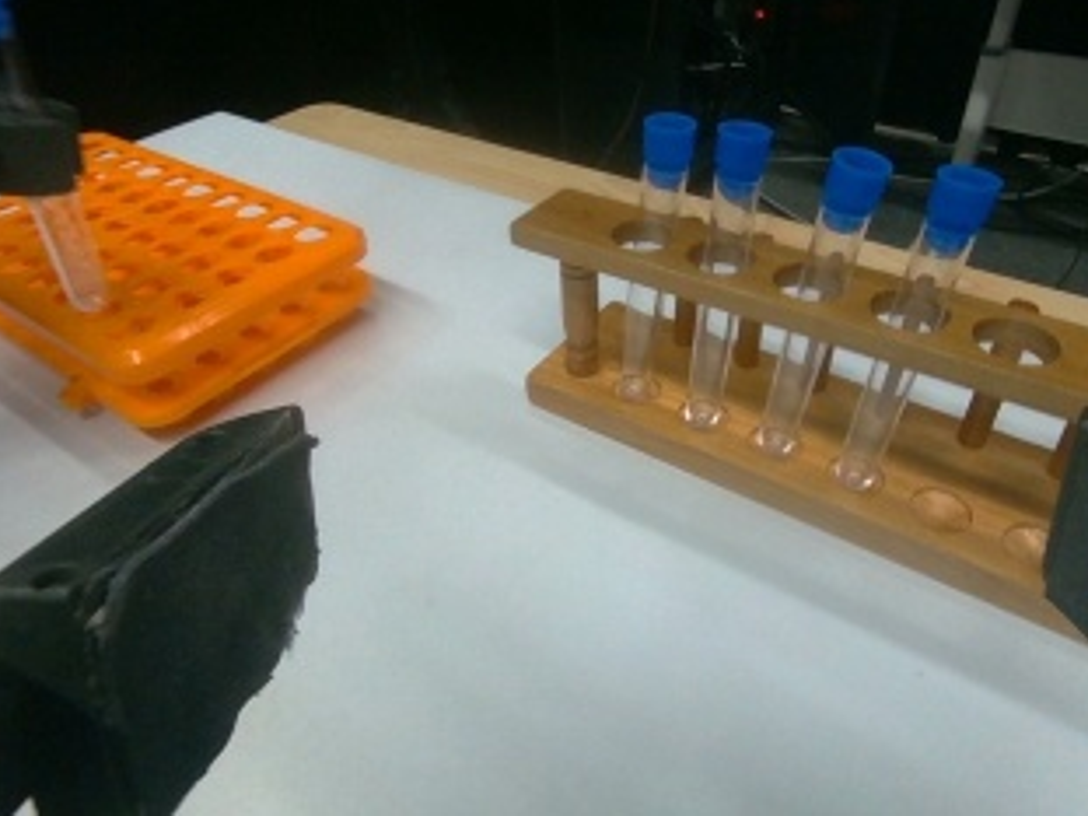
> What's the biggest dimension of the blue cap at (963, 190)? Reply in plain English.
Approximately 2.2 cm.
> The blue cap at (963, 190) — depth? Reply in plain English.
Roughly 19.3 cm.
> Tell which is farther away: the orange rack or the wooden stand. Reply in plain English.
Looks like the orange rack.
> From this photo, how wide is the blue cap at (963, 190)? Reply in plain English.
Around 1.4 cm across.
